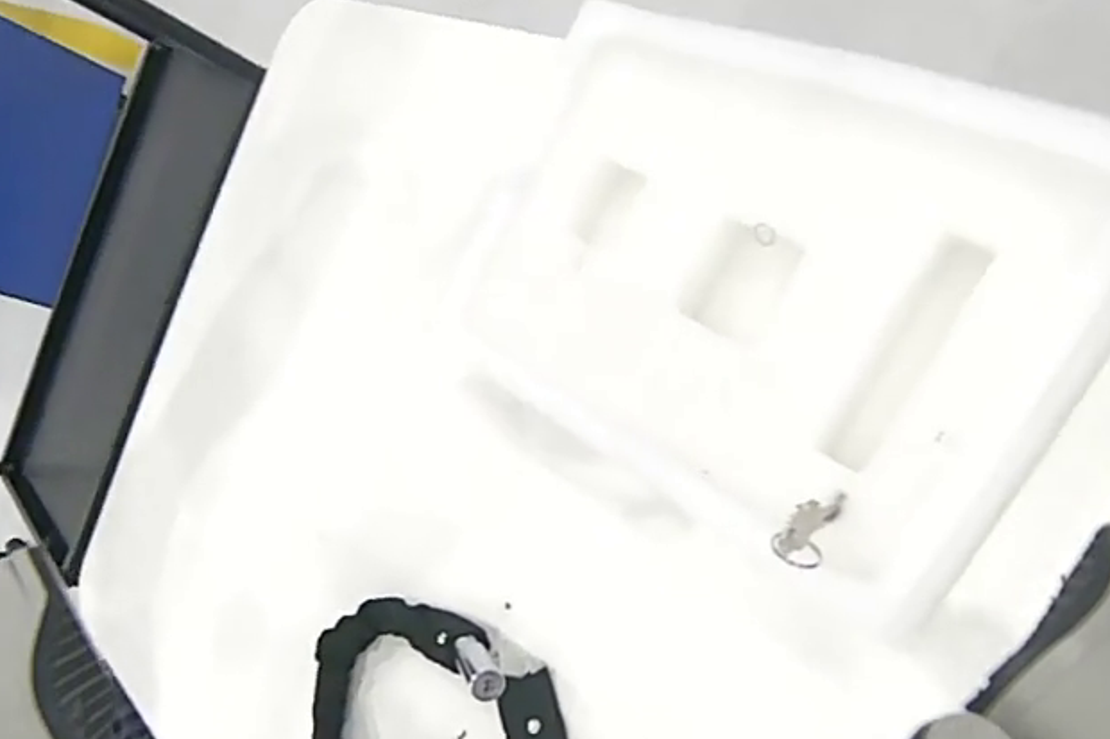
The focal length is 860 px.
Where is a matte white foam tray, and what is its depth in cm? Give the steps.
Pixel: (783, 274)
Opposite edges: (674, 502), (914, 68)
Span in the image = sqrt((914 - 674)^2 + (502 - 68)^2) = 496 px
Actual span: about 20.7 cm
Depth = focal length * actual span / span in the image = 860 * 20.7 / 496 = 35.9 cm
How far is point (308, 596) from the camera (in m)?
0.599
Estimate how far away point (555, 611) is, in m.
0.470
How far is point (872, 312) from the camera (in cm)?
35.4
